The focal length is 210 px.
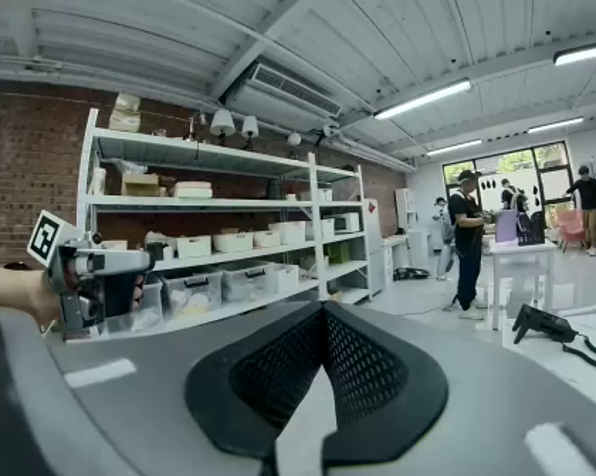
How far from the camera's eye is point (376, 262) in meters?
3.27

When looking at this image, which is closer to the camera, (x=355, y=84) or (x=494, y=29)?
(x=494, y=29)

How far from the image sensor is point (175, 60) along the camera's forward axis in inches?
62.38

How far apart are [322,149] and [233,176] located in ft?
5.88

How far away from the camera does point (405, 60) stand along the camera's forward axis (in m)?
1.67

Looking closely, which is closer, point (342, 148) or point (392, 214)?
point (342, 148)

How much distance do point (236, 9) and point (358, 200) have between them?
113.71 inches

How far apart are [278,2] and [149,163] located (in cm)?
176.6

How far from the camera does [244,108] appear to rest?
221.8 centimetres

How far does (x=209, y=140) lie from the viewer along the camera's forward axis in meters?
2.30

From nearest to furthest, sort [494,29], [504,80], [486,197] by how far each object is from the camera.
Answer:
[494,29] < [504,80] < [486,197]

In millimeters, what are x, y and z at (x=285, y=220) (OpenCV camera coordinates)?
(-161, -229, 2824)

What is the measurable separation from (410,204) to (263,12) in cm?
530.4

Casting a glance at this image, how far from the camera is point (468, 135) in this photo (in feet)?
11.49

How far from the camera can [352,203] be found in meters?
2.82

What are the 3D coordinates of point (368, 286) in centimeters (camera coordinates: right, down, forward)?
(99.7, 73.1, 302.6)

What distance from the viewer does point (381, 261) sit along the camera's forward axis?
11.103ft

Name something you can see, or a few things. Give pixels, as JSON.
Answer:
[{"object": "telephone", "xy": [544, 327]}]
